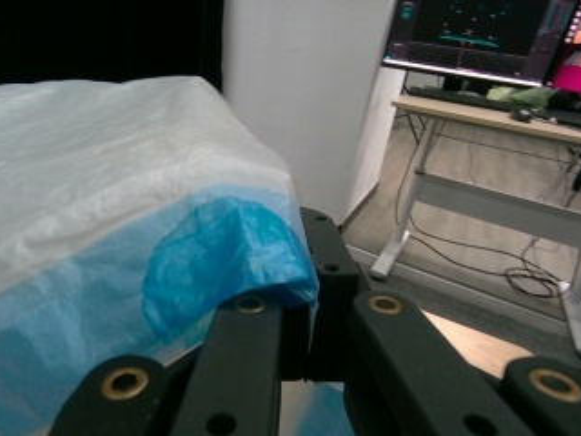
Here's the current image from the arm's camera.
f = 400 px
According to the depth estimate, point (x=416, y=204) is 2.5 m from the camera.
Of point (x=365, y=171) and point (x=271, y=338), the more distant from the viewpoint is point (x=365, y=171).
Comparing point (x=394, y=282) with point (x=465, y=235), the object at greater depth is point (x=465, y=235).
